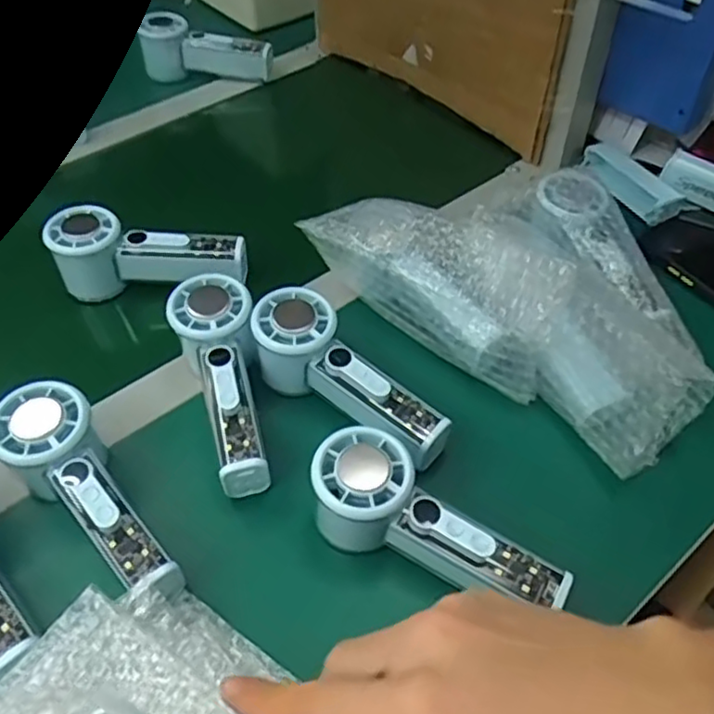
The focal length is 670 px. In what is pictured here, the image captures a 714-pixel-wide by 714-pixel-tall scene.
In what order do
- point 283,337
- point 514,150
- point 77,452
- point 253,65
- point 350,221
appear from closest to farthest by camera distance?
point 77,452 < point 283,337 < point 350,221 < point 514,150 < point 253,65

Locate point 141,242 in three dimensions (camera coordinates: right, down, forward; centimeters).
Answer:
(-17.2, -9.1, 53.6)

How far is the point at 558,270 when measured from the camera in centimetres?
42.0

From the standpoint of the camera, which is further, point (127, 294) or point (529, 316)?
point (127, 294)

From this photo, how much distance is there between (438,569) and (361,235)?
9.87 inches

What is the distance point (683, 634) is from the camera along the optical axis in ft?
0.80

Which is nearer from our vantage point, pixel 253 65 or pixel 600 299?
pixel 600 299

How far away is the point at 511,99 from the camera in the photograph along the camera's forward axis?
25.53 inches

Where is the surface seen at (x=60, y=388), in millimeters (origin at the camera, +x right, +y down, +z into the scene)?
(-184, 19, 416)

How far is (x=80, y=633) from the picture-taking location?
33.1 centimetres

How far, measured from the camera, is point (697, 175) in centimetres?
59.3

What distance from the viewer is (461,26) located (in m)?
0.63

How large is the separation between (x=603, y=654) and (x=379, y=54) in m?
0.69

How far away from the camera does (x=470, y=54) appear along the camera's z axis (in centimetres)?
64.8

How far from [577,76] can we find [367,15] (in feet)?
0.80

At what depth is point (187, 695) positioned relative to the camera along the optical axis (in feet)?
1.08

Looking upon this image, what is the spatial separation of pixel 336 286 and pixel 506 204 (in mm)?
160

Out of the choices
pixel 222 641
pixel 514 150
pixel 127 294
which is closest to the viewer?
pixel 222 641

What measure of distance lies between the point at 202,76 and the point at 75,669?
651 mm

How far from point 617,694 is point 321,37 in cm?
78.2

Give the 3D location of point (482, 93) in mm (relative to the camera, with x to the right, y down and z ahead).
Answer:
(125, -263, 669)

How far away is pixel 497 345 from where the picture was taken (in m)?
0.46

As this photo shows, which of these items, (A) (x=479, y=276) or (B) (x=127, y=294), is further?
(B) (x=127, y=294)
